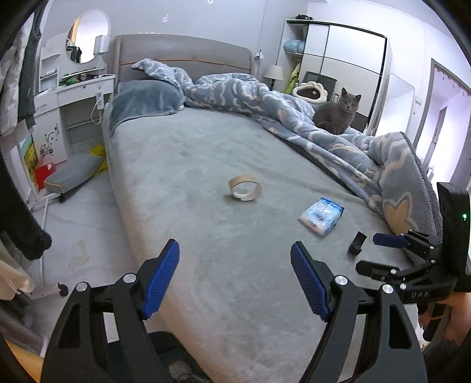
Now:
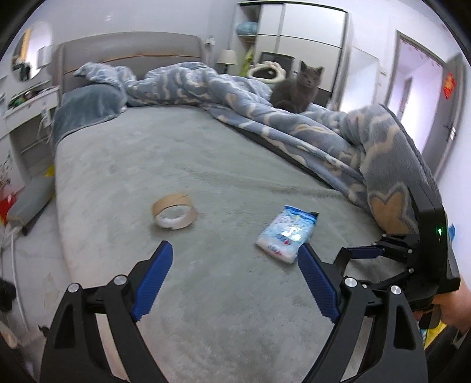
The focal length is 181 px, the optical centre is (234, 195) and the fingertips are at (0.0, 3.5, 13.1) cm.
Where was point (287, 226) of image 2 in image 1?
[322, 209]
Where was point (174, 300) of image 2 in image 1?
[241, 244]
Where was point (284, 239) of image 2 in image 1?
[319, 217]
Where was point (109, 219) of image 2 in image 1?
[187, 187]
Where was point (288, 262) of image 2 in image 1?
[320, 233]
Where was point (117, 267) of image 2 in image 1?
[195, 218]
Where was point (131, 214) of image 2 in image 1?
[206, 186]
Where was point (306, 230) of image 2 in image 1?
[335, 213]
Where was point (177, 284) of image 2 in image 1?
[243, 234]
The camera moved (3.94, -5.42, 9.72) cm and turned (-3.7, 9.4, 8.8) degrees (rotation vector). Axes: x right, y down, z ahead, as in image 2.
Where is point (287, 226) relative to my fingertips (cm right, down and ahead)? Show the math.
Match in image 1: (322, 209)
Lens distortion: small
With the camera's turn undone = (322, 209) rotated by (3.7, -9.4, -8.8) degrees = (288, 186)
Parallax in y = 186 - 226 = -40 px
Pixels from centre = 186 - 195 = -9 px
Depth = (focal length * move down - pixels from centre * move ahead) / parallax = (181 * (-5.42) - (-9) * 9.72) / (-40) = (-981.02 - (-87.48)) / (-40) = -893.54 / (-40) = 22.3 cm
Right of the camera: about 6.8 cm
Down from the camera: about 4.0 cm
From the fingertips = (right, down, depth) - fingertips = (6.8, 4.0, 22.3) - (0.0, 3.5, 13.1) = (6.8, 0.5, 9.2) cm
Would the fingertips close on that exact spot? no
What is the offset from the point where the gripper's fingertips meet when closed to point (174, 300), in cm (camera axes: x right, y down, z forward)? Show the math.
Match in image 1: (241, 244)
Lens distortion: too large to triangulate
Depth: about 15.6 cm
Right of the camera: about -6.2 cm
Down from the camera: about 10.8 cm
From the fingertips = (right, down, depth) - fingertips = (-6.2, 10.8, 15.6) - (0.0, 3.5, 13.1) = (-6.2, 7.3, 2.5) cm
Would the fingertips close on that exact spot? no
